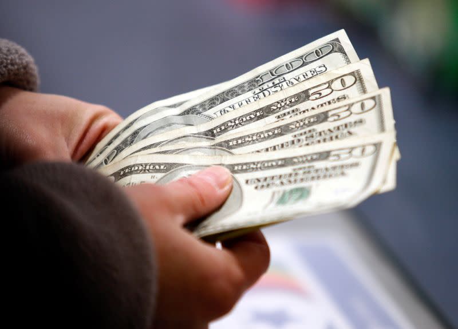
1. Tell me how far into the scene the us dollar bill at [275, 179] sits, measured from the camera. In inches, please.
The camera depth at the us dollar bill at [275, 179] is 11.9 in.
2. Let me check the distance from the spot at pixel [128, 206] to the us dollar bill at [275, 179]. In inches, please.
The Euclidean distance from the spot at pixel [128, 206] to the us dollar bill at [275, 179] measures 3.4 in.
3. Compute the depth of the spot at pixel [220, 136] in camera coordinates. In inches, please.
The distance from the camera to the spot at pixel [220, 136] comes out to 13.3 in.
4. Please tell me the depth of the spot at pixel [128, 206] as seen from the camera. In inches, please.
The spot at pixel [128, 206] has a depth from the camera of 9.3 in.
5. Determine whether the spot at pixel [236, 254] or the spot at pixel [292, 74] is closer to the camera.
For the spot at pixel [236, 254] versus the spot at pixel [292, 74], closer to the camera is the spot at pixel [236, 254].
6. distance the spot at pixel [292, 74] and the spot at pixel [236, 254]
In inches, please.
distance from the spot at pixel [292, 74] to the spot at pixel [236, 254] is roughly 5.0 in
